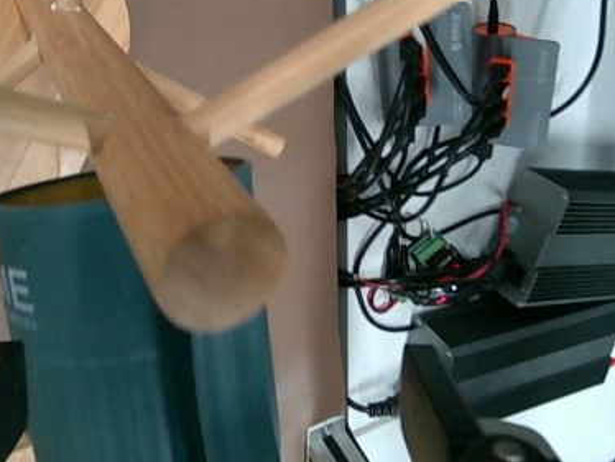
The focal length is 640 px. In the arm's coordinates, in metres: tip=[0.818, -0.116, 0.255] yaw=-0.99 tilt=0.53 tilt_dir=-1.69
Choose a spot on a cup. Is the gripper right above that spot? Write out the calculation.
Cup: pixel (135, 380)
Going straight down, the gripper lands at: (213, 381)
Error right in the image ≈ -0.020 m
Error up in the image ≈ 0.011 m
Image right, in the arm's axes = (cos(yaw), sin(yaw)) = (cos(-0.99), sin(-0.99)) = (0.549, -0.836)
Image up, in the arm's axes = (-sin(yaw), cos(yaw)) = (0.836, 0.549)
Move = error right × image right + error up × image up = -0.020 × (0.549, -0.836) + 0.011 × (0.836, 0.549) = (-0.002, 0.023) m
Goal = tip + move = (0.818, -0.116) + (-0.002, 0.023) = (0.816, -0.093) m
Distance to move = √((-0.002)² + 0.023²) = 0.023 m
Lined up (within 0.02 m)? 0.023 ≥ 0.02, so no
